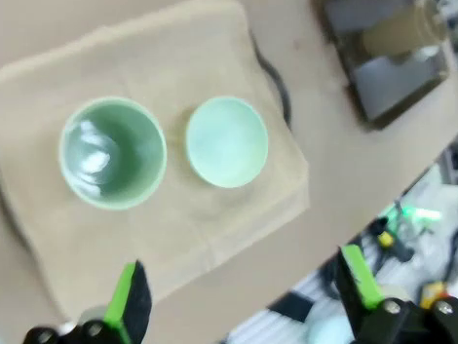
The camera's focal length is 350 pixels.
the bowl @ (226, 132) width, estimated (cm) ... 10.7
depth of the bowl @ (226, 132) (cm) ... 46.9
